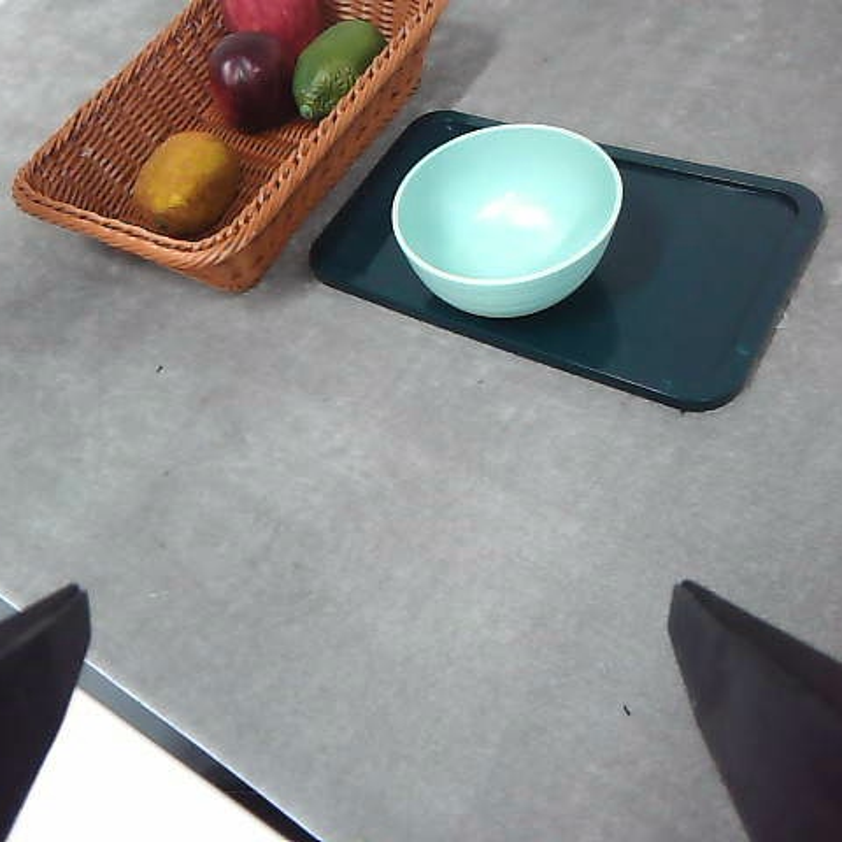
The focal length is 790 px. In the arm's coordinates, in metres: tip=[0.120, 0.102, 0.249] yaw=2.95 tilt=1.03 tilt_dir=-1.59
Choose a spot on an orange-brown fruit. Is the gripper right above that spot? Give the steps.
Orange-brown fruit: pixel (186, 183)
Where the gripper would land: below the picture
Error right in the picture ≈ -0.167 m
Error up in the picture ≈ 0.358 m
Picture right, in the arm's axes = (cos(yaw), sin(yaw)) = (cos(2.95), sin(2.95)) = (-0.982, 0.190)
Picture up, in the arm's axes = (-sin(yaw), cos(yaw)) = (-0.190, -0.982)
Move = error right * picture right + error up * picture up = -0.167 * (-0.982, 0.190) + 0.358 * (-0.190, -0.982) = (0.096, -0.383) m
Goal = tip + move = (0.120, 0.102) + (0.096, -0.383) = (0.216, -0.281) m
Length of the move = sqrt(0.096^2 + (-0.383)^2) = 0.395 m
Lined up (within 0.02 m)? 0.395 >= 0.02, so no
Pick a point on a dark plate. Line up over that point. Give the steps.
Dark plate: pixel (716, 299)
Where the gripper would land: below the picture
Error right in the picture ≈ 0.124 m
Error up in the picture ≈ 0.254 m
Picture right, in the arm's axes = (cos(yaw), sin(yaw)) = (cos(2.95), sin(2.95)) = (-0.982, 0.190)
Picture up, in the arm's axes = (-sin(yaw), cos(yaw)) = (-0.190, -0.982)
Move = error right * picture right + error up * picture up = 0.124 * (-0.982, 0.190) + 0.254 * (-0.190, -0.982) = (-0.170, -0.226) m
Goal = tip + move = (0.120, 0.102) + (-0.170, -0.226) = (-0.050, -0.124) m
Length of the move = sqrt((-0.170)^2 + (-0.226)^2) = 0.283 m
Lined up before the move (within 0.02 m)? 0.283 >= 0.02, so no
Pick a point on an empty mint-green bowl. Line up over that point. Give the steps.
Empty mint-green bowl: pixel (506, 216)
Where the gripper would land: below the picture
Error right in the picture ≈ 0.022 m
Error up in the picture ≈ 0.328 m
Picture right, in the arm's axes = (cos(yaw), sin(yaw)) = (cos(2.95), sin(2.95)) = (-0.982, 0.190)
Picture up, in the arm's axes = (-sin(yaw), cos(yaw)) = (-0.190, -0.982)
Move = error right * picture right + error up * picture up = 0.022 * (-0.982, 0.190) + 0.328 * (-0.190, -0.982) = (-0.084, -0.318) m
Goal = tip + move = (0.120, 0.102) + (-0.084, -0.318) = (0.036, -0.216) m
Length of the move = sqrt((-0.084)^2 + (-0.318)^2) = 0.329 m
Lined up before the move (within 0.02 m)? 0.329 >= 0.02, so no
